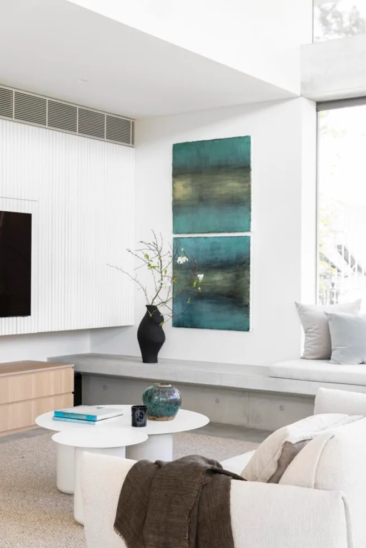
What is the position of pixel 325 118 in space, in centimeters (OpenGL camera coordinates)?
(128, 139, -636)

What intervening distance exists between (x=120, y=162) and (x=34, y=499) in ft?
12.7

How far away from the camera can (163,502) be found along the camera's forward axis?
84.4 inches

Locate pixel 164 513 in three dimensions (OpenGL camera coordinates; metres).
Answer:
(-0.06, -0.72, -2.12)

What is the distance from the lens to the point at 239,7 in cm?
541

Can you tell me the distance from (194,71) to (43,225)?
6.33 ft

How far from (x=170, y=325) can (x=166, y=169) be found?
151cm

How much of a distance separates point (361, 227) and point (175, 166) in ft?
6.06

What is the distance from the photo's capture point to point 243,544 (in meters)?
2.03

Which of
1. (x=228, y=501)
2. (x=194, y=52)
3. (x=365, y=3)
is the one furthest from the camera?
(x=365, y=3)

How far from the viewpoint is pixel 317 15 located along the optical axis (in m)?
6.32

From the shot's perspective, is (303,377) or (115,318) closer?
(303,377)

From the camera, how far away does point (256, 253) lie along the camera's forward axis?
6.35 meters

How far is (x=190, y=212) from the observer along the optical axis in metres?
6.69

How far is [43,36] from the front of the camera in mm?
4625

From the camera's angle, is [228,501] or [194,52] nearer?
[228,501]

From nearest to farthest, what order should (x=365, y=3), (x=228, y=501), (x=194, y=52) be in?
(x=228, y=501), (x=194, y=52), (x=365, y=3)

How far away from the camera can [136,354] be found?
23.2 ft

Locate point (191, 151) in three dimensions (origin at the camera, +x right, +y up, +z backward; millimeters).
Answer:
(79, 1156, -6715)

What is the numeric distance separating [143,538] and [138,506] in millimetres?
97

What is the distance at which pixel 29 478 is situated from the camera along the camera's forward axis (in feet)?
14.3

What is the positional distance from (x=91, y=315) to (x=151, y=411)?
278cm
